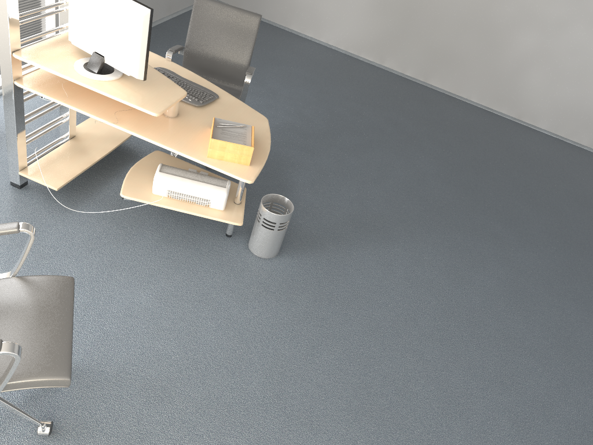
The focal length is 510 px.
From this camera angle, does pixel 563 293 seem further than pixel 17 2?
Yes

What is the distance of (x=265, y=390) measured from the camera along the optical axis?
256 cm

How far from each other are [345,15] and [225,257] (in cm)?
443

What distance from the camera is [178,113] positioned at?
2937 millimetres

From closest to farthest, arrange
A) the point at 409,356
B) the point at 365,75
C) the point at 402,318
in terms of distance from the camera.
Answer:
the point at 409,356
the point at 402,318
the point at 365,75

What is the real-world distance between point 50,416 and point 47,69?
167 centimetres

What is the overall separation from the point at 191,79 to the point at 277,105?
178 centimetres

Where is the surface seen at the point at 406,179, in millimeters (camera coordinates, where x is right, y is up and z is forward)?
(980, 380, 4588)

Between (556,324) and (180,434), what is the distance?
270cm

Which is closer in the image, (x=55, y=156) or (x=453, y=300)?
(x=55, y=156)

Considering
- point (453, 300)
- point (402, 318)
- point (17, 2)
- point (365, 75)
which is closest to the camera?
point (17, 2)

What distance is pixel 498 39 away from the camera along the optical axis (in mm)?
6093

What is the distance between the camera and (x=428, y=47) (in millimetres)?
6374

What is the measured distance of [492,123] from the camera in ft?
20.5

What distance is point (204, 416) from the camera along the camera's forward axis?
7.79 ft

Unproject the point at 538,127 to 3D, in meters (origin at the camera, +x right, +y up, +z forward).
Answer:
(3.06, 1.20, 6.49)

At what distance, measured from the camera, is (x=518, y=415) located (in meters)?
2.89

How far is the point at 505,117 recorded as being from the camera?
6516 mm

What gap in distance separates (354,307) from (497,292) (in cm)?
121

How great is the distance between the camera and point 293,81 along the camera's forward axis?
5550 millimetres

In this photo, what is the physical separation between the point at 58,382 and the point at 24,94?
6.05 feet

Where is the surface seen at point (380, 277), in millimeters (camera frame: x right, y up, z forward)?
(570, -370, 3473)
